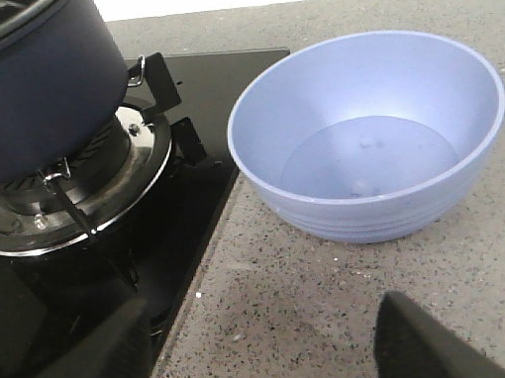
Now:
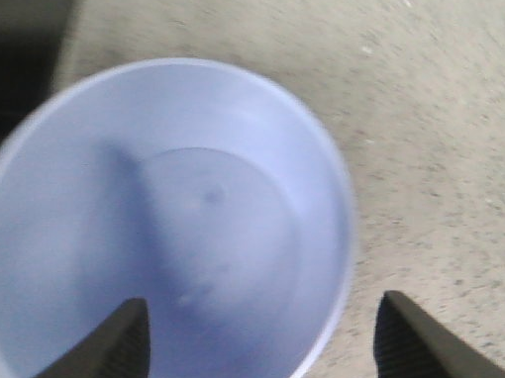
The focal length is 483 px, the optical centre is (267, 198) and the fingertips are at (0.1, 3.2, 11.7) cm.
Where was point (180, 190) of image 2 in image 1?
[351, 137]
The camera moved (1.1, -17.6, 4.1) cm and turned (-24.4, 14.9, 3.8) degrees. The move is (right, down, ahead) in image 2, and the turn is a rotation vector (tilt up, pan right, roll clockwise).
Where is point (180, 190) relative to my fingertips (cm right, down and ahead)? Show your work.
In image 1: (351, 137)
Lens distortion: small
Corrected for the turn = (351, 137) rotated by (24.4, -14.9, -3.8) degrees = (213, -100)
Disparity in y = -100 - 190 = -290 px
Pixels from centre = -100 - 198 = -298 px
Depth = (focal length * move down - pixels from centre * move ahead) / disparity = (483 * (-17.6) - (-298) * 4.1) / (-290) = (-8500.8 - (-1221.8)) / (-290) = -7279 / (-290) = 25.1 cm
Right of the camera = (x - centre x) * depth / focal length = (180 - 267) * 25.1 / 483 = -4.5 cm
Down from the camera = (y - centre y) * depth / focal length = (190 - 198) * 25.1 / 483 = -0.4 cm
Offset = (right, down, depth) - fingertips = (-4.5, -0.4, 25.1) - (0.1, 3.2, 11.7) = (-4.6, -3.6, 13.4) cm
Would closing now pinch that exact spot? no
